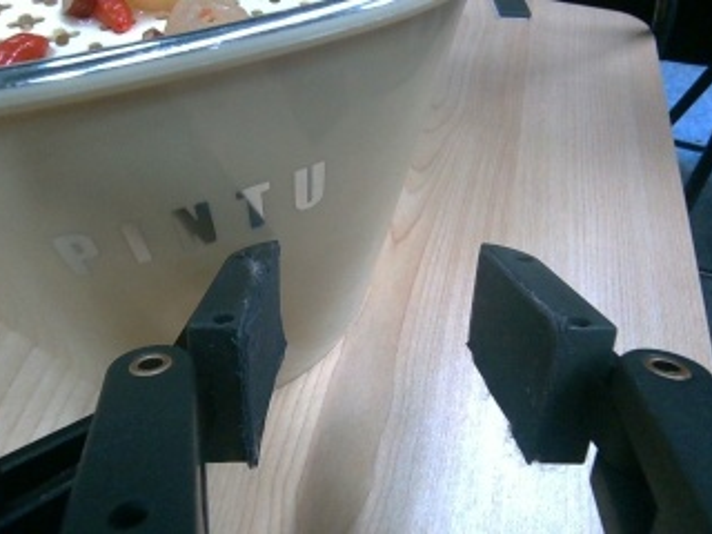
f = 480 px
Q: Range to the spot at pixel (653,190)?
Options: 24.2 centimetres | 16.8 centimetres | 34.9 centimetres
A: 24.2 centimetres
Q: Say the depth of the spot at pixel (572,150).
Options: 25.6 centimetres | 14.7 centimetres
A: 25.6 centimetres
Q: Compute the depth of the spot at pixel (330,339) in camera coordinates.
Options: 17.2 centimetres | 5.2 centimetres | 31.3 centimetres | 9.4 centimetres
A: 17.2 centimetres
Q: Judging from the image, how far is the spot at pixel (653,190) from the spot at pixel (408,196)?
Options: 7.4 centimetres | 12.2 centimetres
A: 12.2 centimetres
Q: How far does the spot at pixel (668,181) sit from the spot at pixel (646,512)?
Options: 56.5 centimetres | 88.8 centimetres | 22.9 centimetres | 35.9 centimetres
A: 22.9 centimetres
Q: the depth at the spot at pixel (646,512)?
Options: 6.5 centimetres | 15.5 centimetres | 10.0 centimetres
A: 6.5 centimetres
